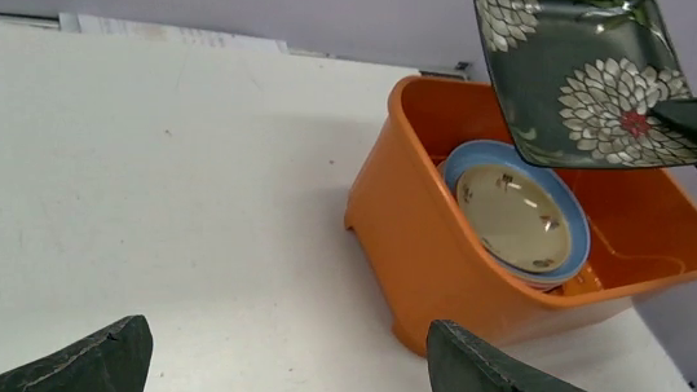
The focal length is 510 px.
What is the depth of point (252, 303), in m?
0.493
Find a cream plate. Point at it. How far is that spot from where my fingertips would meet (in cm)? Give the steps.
Where the fingertips would meet: at (286, 330), depth ≈ 14.9 cm
Cream plate: at (519, 216), depth ≈ 60.1 cm
Forward = object depth − fingertip depth = 60.1 − 14.9 = 45.2 cm
Right of the fingertips ≈ 26.1 cm
Down from the fingertips ≈ -8.3 cm
Distance = √(forward² + right² + down²) = √(45.2² + 26.1² + (-8.3)²) = 52.9 cm
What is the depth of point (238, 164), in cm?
58.8
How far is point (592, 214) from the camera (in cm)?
67.9
